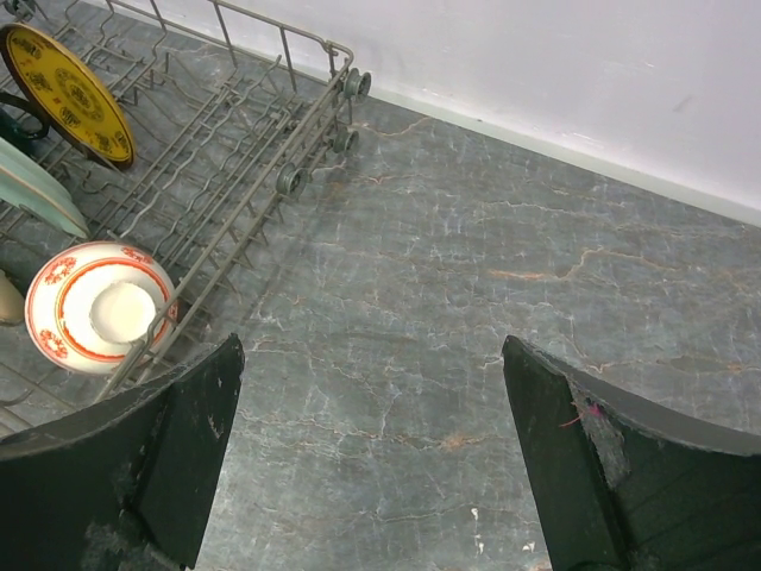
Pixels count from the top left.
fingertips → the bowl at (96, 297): 28.9 centimeters.
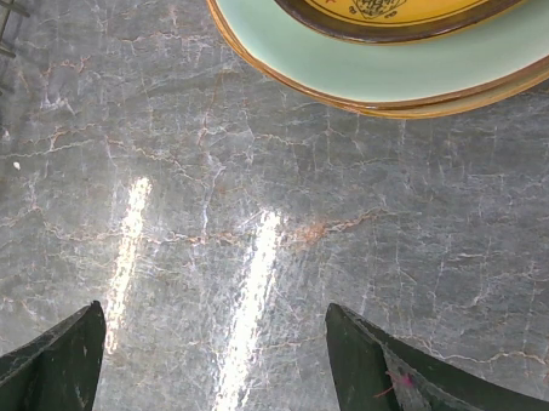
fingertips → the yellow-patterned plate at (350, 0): 14.6 centimeters.
